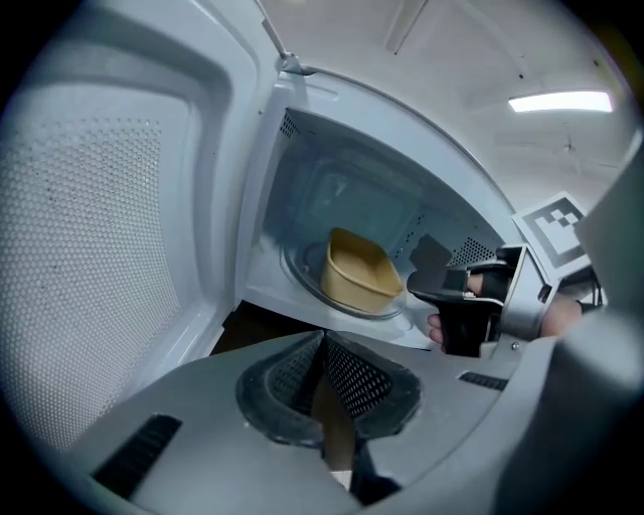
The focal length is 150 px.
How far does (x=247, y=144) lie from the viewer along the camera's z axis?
0.243 ft

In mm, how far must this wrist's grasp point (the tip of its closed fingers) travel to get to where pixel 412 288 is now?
103

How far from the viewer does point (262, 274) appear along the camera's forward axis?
0.187 metres

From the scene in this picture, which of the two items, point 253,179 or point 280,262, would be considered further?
point 280,262

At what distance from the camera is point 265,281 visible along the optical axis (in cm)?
18.4

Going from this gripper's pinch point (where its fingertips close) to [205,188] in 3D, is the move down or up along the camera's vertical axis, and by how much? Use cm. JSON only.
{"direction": "up", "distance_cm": 9.1}

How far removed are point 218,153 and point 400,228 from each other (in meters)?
0.401

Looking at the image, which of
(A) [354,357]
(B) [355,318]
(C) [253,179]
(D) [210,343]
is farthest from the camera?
(B) [355,318]

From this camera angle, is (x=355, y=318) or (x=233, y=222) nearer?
(x=233, y=222)

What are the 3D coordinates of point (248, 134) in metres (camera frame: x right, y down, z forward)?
(-0.044, -0.073, 0.069)

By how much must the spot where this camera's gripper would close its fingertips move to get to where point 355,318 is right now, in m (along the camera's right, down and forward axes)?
(0.037, 0.030, 0.086)

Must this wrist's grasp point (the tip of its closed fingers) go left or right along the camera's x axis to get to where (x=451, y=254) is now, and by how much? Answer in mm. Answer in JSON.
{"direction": "right", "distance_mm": 220}

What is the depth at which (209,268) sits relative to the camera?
9.8 centimetres

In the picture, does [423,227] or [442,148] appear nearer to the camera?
[442,148]

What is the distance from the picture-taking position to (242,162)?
7.9 cm

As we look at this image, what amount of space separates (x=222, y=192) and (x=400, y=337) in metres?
0.265

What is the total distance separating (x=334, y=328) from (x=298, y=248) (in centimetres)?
15.0

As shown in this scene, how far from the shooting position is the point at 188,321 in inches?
3.64

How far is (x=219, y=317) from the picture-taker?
13.5 cm

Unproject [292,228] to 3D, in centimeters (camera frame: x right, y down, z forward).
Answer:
(-6.2, -5.9, 30.5)

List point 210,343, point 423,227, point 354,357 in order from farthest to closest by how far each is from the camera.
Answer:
point 423,227 → point 210,343 → point 354,357

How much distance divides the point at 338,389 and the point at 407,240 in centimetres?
36.9

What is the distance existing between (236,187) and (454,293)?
0.184 m

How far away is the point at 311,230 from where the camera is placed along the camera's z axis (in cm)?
34.4

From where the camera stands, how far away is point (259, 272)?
186 millimetres

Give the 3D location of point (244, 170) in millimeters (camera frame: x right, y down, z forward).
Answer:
(-51, -57, 85)

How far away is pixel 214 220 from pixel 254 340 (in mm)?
156
